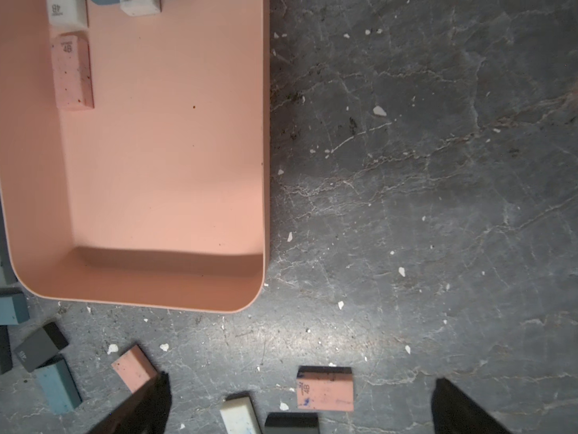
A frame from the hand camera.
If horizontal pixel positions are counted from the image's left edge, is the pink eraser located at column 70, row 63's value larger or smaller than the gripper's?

smaller

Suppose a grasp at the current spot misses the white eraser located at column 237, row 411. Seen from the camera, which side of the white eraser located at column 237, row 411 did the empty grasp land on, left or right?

right

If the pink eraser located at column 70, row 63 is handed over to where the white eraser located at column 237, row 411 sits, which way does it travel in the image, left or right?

right

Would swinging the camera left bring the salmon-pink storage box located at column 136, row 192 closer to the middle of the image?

yes

